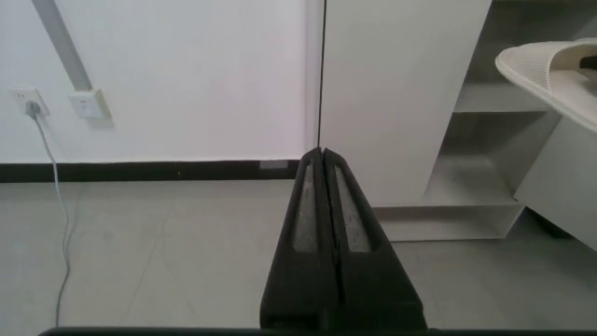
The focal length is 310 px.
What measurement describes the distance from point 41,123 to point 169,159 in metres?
0.270

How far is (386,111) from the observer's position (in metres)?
0.435

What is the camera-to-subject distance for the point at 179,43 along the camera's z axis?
571 mm

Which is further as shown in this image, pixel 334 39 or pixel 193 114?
pixel 193 114

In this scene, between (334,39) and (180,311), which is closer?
(334,39)

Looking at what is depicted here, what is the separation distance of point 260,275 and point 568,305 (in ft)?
1.868

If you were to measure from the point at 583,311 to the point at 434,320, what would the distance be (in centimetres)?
28.0

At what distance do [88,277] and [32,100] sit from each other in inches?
15.02

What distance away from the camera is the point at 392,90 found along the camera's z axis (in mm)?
415

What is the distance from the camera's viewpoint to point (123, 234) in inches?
25.18

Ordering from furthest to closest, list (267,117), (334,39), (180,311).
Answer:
(267,117)
(180,311)
(334,39)

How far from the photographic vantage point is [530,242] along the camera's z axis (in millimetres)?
651

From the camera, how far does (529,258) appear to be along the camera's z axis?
626 millimetres

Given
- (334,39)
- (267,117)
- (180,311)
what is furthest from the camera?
(267,117)

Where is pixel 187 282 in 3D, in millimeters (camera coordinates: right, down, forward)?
(-204, 208, 567)

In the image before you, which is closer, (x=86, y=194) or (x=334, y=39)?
(x=334, y=39)

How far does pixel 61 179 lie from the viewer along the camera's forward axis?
2.392 ft

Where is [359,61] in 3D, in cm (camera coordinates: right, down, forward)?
(8.0, -14.1, 38.8)

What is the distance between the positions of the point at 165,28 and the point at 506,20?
62.8cm

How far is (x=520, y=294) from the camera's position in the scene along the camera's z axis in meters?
0.567

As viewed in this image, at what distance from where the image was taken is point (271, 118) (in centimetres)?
66.6

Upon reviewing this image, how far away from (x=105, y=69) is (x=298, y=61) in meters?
0.378

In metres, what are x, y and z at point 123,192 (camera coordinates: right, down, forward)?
(-0.411, 0.051, 0.717)
